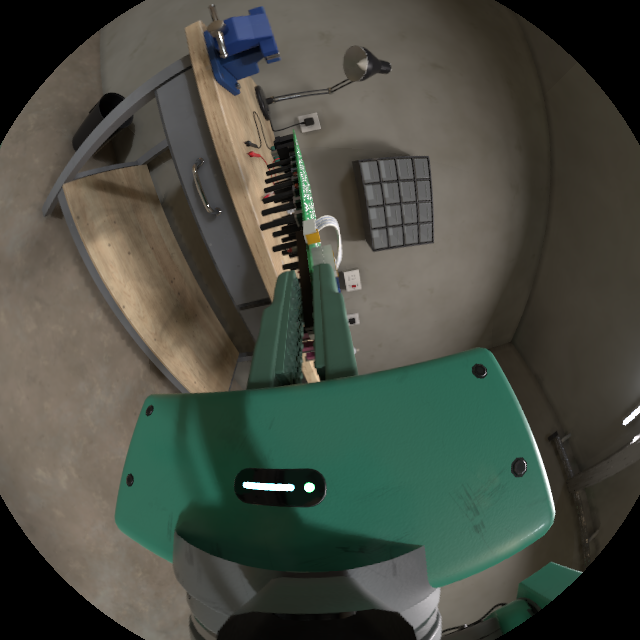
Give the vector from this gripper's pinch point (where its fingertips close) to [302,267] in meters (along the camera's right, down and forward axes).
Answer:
(-0.003, 0.000, -0.007)

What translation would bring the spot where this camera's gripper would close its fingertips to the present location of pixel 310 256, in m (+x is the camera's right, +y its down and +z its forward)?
(0.002, -0.004, -0.016)

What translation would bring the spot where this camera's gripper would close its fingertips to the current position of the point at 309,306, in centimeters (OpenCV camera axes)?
(0.2, 2.6, -1.9)

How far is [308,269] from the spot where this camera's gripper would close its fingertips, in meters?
0.009

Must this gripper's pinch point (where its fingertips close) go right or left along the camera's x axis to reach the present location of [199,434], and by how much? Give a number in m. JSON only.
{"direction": "left", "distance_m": 0.022}

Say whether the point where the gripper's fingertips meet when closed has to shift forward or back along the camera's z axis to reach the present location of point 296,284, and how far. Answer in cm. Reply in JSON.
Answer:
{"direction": "back", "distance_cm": 2.2}

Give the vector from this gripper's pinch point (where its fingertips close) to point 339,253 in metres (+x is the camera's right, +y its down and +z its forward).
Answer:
(0.021, -0.012, 0.002)

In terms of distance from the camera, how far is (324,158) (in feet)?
2.559

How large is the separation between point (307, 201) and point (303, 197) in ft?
0.132

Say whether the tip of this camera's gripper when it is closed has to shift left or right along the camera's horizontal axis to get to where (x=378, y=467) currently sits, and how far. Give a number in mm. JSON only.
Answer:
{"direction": "right", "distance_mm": 18}

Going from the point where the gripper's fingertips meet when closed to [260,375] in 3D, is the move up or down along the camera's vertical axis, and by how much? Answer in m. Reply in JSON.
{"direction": "down", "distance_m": 0.052}

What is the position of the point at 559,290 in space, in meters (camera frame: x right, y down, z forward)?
(1.699, -0.209, 0.875)

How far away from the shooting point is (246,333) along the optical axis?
4.603 feet

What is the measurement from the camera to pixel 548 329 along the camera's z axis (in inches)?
40.95

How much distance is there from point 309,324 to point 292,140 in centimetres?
26.8

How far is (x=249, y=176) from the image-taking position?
0.362m

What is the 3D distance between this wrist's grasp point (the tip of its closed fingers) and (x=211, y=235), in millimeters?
431

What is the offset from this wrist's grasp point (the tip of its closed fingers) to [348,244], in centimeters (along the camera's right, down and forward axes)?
(15.0, -34.4, 90.5)

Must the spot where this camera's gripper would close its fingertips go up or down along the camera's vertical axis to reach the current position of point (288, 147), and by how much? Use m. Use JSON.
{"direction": "up", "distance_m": 0.181}
